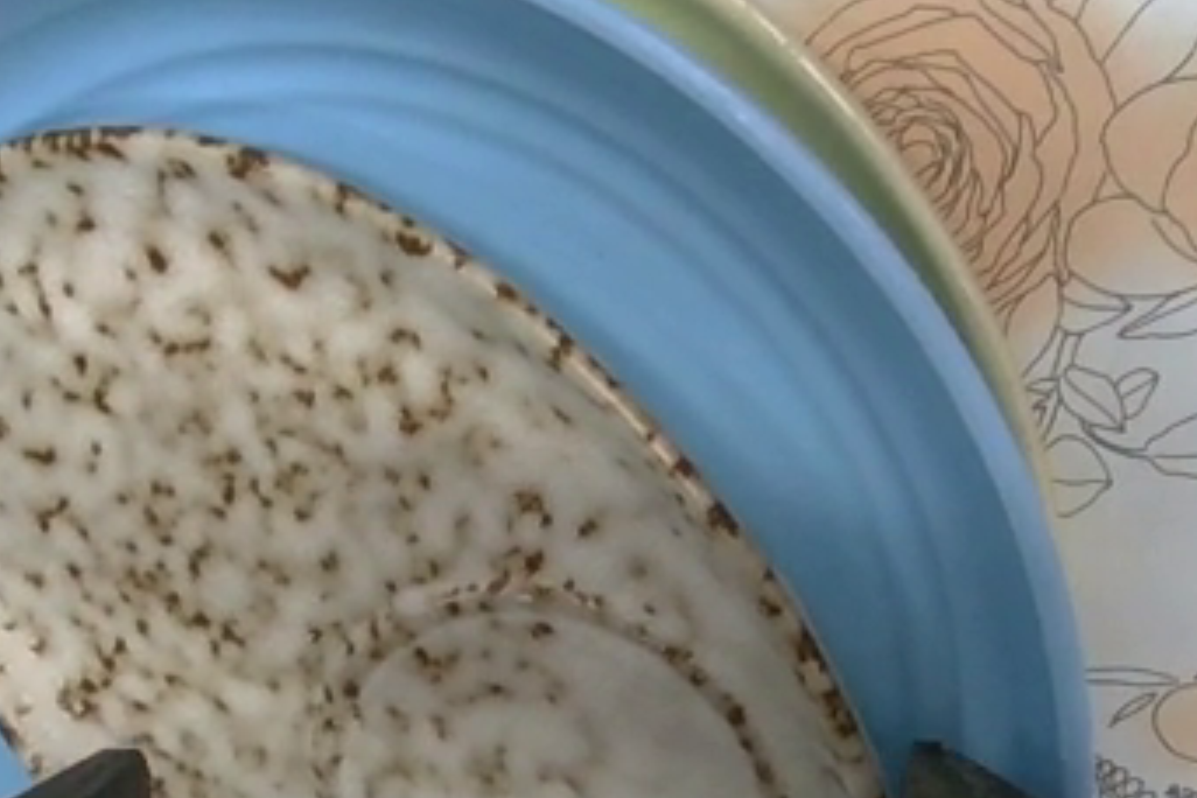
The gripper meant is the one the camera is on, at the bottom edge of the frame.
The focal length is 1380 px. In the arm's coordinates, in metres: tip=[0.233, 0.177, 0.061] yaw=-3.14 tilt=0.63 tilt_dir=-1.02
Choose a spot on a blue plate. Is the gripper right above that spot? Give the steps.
Blue plate: at (383, 50)
Spot straight below the gripper: (611, 681)
Gap right in the image ≈ -0.027 m
Gap up in the image ≈ 0.074 m
Image right, in the arm's axes = (cos(yaw), sin(yaw)) = (cos(-3.14), sin(-3.14)) = (-1.000, -0.002)
Image up, in the arm's axes = (-sin(yaw), cos(yaw)) = (0.002, -1.000)
Move = gap right × image right + gap up × image up = -0.027 × (-1.000, -0.002) + 0.074 × (0.002, -1.000) = (0.027, -0.074) m
New position = tip + move = (0.233, 0.177) + (0.027, -0.074) = (0.260, 0.103) m
Length of the move = √(0.027² + (-0.074)²) = 0.079 m
Lined up (within 0.02 m)? 0.079 ≥ 0.02, so no
